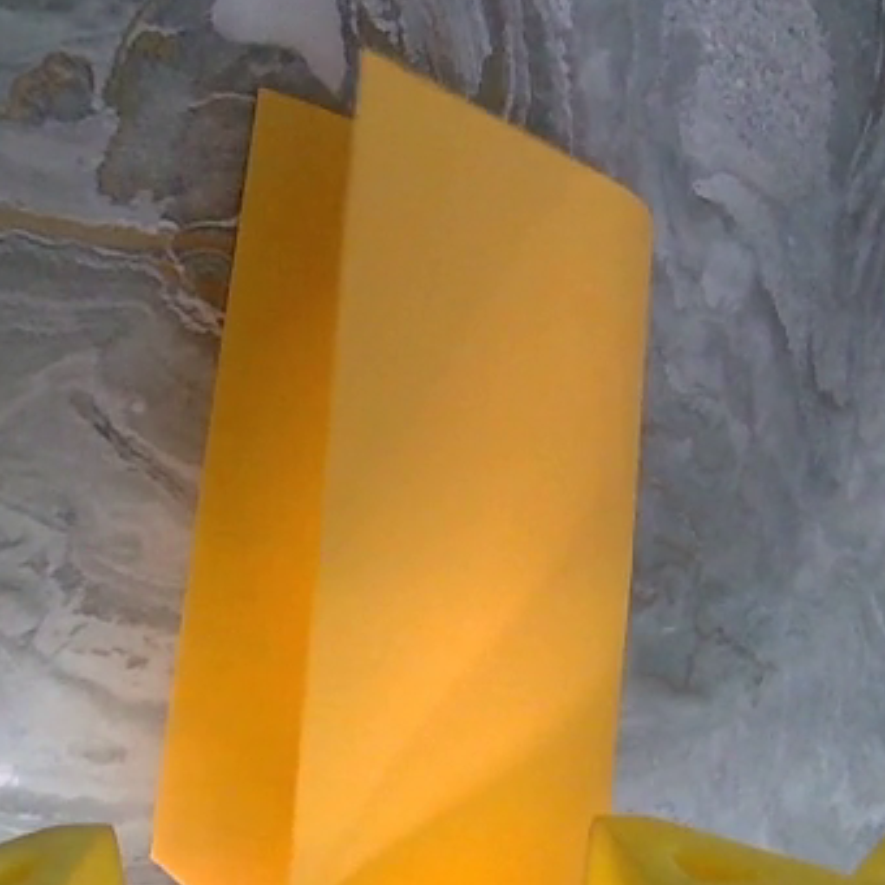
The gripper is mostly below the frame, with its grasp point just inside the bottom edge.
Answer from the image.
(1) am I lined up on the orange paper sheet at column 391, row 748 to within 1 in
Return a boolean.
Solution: True
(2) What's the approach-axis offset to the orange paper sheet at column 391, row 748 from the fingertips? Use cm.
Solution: 3.4
